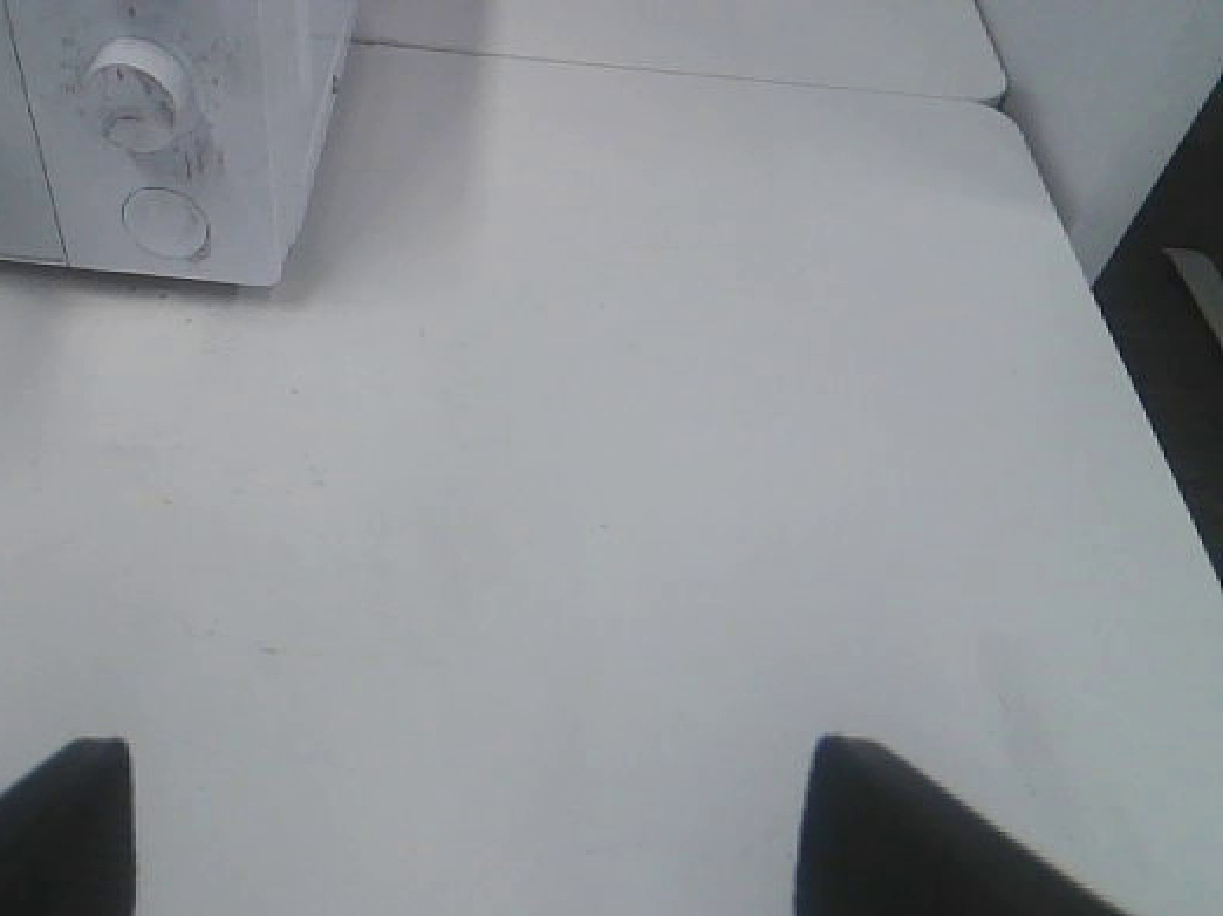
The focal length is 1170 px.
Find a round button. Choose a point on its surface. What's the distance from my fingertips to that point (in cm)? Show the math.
Where the fingertips would meet: pixel (475, 821), depth ≈ 12.0 cm
Round button: pixel (169, 223), depth ≈ 49.3 cm
Forward = object depth - fingertip depth = 49.3 - 12.0 = 37.3 cm
Right of the fingertips ≈ -12.8 cm
Down from the fingertips ≈ -15.5 cm
Total distance = √(forward² + right² + down²) = √(37.3² + (-12.8)² + (-15.5)²) = 42.4 cm
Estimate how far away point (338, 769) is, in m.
0.390
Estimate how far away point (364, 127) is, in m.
0.632
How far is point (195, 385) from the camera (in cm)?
49.9
